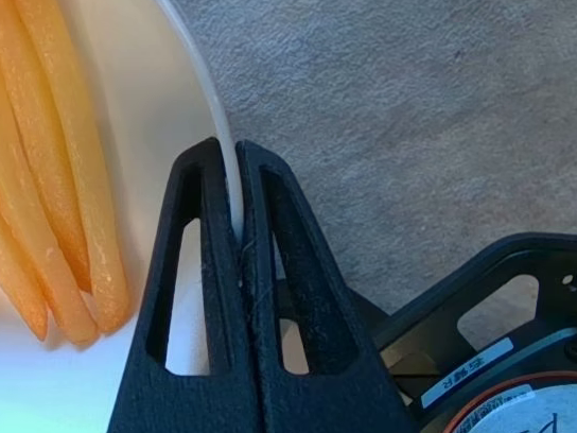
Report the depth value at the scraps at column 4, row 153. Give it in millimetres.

133 mm

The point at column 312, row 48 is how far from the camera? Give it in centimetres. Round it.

74 cm

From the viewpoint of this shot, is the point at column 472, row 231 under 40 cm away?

no

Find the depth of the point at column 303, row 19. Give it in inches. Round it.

29 in

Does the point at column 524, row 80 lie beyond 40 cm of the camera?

yes

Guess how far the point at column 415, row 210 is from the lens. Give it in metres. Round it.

0.80 m

